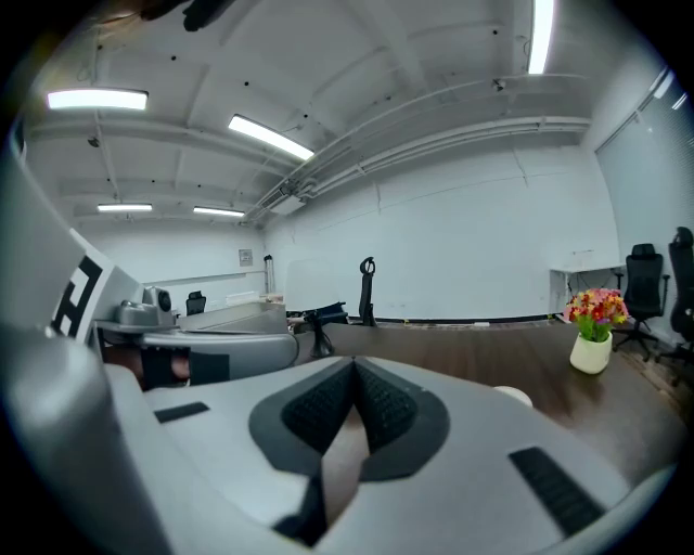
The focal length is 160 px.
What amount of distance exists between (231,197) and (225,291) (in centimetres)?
263.8

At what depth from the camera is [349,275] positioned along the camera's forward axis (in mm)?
3357

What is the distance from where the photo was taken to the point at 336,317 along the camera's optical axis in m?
1.297

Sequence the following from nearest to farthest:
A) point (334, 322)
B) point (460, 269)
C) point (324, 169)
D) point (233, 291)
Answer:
point (334, 322)
point (460, 269)
point (324, 169)
point (233, 291)

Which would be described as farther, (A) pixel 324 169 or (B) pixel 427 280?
(A) pixel 324 169

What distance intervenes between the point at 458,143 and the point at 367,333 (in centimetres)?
276.7

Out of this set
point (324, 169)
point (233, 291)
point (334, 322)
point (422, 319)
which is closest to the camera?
point (334, 322)

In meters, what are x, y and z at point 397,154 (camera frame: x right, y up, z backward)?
(0.652, 1.880, -2.116)

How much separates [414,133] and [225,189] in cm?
425.8

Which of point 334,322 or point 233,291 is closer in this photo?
point 334,322

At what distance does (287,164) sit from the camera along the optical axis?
2.772 meters

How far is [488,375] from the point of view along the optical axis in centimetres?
30.0

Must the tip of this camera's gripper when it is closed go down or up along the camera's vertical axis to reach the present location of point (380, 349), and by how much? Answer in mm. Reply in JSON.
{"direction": "down", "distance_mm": 211}

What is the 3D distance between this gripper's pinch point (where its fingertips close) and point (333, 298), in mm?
449

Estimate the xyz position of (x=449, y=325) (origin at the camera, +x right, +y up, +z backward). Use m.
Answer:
(1.503, -0.771, -2.334)

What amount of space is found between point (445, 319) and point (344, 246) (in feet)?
7.692

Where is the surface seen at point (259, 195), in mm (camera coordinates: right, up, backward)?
(-2565, 2208, -3790)

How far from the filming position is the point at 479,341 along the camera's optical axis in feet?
1.508

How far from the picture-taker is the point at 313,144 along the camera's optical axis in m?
2.579

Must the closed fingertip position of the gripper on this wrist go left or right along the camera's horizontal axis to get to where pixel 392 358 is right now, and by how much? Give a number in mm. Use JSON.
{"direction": "right", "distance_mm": 128}

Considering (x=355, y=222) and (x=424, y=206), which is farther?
(x=355, y=222)

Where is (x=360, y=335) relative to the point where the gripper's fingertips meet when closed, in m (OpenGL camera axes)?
(0.034, -0.212, -0.611)

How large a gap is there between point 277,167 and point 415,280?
138.99 inches

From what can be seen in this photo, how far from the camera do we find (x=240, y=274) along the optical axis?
452.8 cm

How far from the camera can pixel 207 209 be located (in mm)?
2727

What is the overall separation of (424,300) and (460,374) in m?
2.418

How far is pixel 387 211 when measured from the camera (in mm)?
2803
